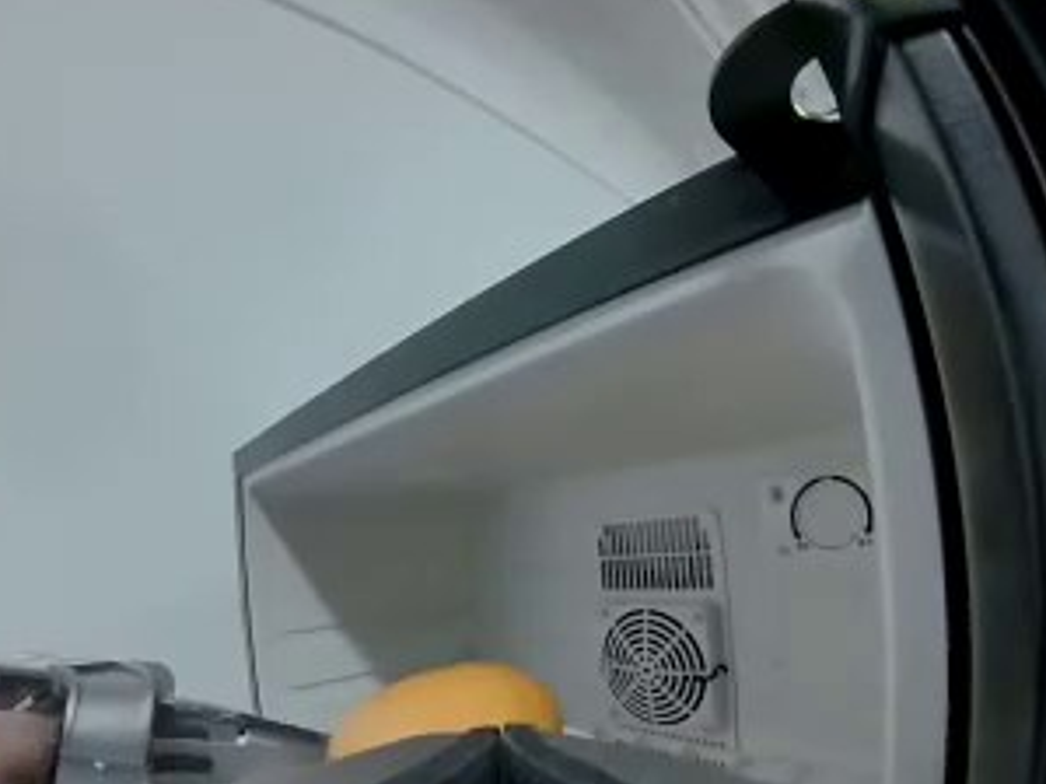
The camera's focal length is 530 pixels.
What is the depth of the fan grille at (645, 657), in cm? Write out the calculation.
Physical size: about 7.8 cm
Opposite edges: (611, 623), (697, 710)
Size in the image = sqrt((697 - 611)^2 + (710 - 623)^2) = 122 px
Depth = focal length * physical size / size in the image = 530 * 7.8 / 122 = 33.9 cm
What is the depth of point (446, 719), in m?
0.164
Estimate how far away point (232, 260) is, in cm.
62.5
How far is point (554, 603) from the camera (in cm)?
38.9
